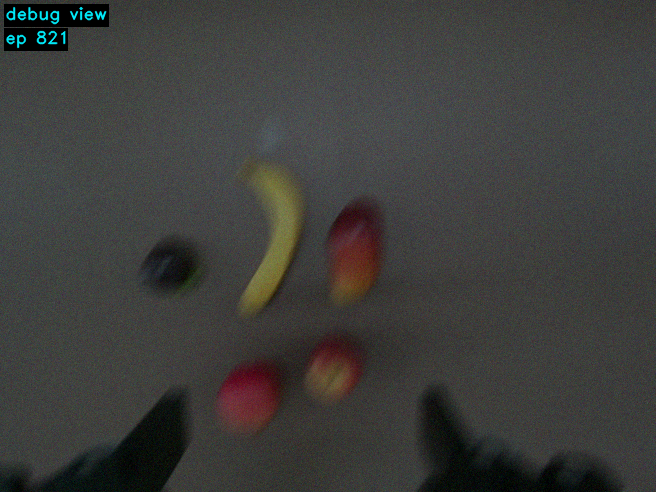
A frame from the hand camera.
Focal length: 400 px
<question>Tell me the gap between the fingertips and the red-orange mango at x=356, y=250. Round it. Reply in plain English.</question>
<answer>approx 31 centimeters</answer>
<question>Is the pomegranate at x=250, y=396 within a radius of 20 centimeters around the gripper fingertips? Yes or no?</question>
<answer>no</answer>
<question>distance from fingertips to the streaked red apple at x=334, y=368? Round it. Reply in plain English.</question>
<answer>Around 33 centimeters to the streaked red apple at x=334, y=368.</answer>
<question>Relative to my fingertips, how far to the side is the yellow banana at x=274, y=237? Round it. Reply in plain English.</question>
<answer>I'd say 6 centimeters left.</answer>
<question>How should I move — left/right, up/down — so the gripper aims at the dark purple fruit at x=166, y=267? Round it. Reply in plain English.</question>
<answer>Go 19 centimeters left and 1 centimeter up.</answer>
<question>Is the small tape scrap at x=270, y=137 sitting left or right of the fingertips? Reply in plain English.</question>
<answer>I'm going with left.</answer>
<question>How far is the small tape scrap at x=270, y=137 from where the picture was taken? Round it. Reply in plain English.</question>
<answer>Looks like 51 centimeters.</answer>
